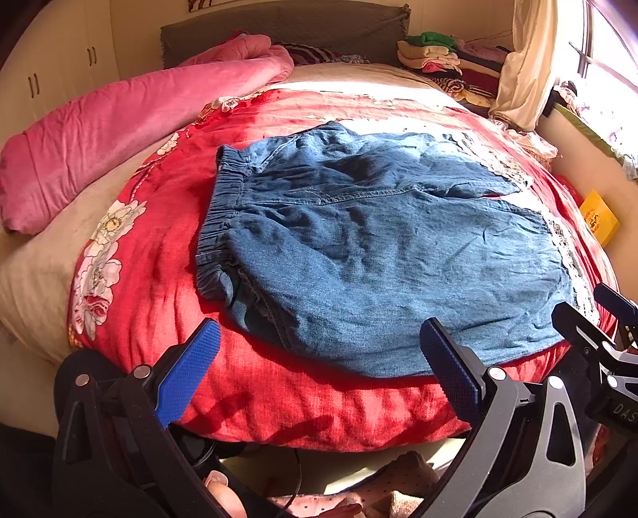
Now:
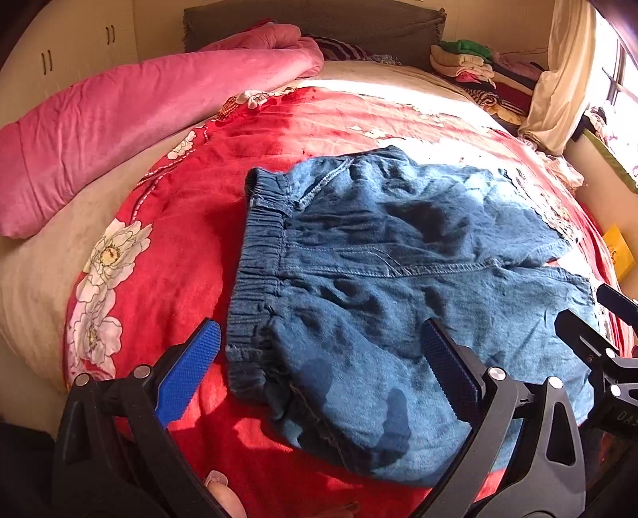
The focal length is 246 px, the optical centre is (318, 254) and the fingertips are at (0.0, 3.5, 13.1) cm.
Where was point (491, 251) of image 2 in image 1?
[411, 180]
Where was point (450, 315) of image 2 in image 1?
[371, 225]
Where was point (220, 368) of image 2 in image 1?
[191, 276]
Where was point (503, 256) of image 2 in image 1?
[423, 183]
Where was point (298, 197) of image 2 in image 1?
[255, 164]
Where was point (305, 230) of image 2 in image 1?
[258, 181]
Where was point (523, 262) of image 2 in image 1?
[450, 191]
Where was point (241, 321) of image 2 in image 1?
[208, 236]
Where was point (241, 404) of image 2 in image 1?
[205, 301]
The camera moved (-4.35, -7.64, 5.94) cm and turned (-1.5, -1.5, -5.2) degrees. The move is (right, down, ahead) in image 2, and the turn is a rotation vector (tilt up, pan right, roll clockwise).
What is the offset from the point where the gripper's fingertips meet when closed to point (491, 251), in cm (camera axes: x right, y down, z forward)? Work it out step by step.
In image 1: (411, 180)
Lens distortion: too large to triangulate
Depth by eye ≈ 19.1 cm
Right of the camera ≈ 16.4 cm
Down from the camera ≈ -0.3 cm
From the fingertips = (right, down, depth) − fingertips = (16.4, -0.3, 19.1) − (0.0, 3.5, 13.1) = (16.4, -3.8, 6.0) cm
Would the fingertips close on that exact spot? no
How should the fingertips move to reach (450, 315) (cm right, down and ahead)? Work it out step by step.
In image 1: (371, 225)
Lens distortion: too large to triangulate
Depth by eye ≈ 16.9 cm
Right of the camera ≈ 10.4 cm
Down from the camera ≈ 4.8 cm
From the fingertips = (right, down, depth) − fingertips = (10.4, 4.8, 16.9) − (0.0, 3.5, 13.1) = (10.4, 1.3, 3.8) cm
Would the fingertips close on that exact spot? no
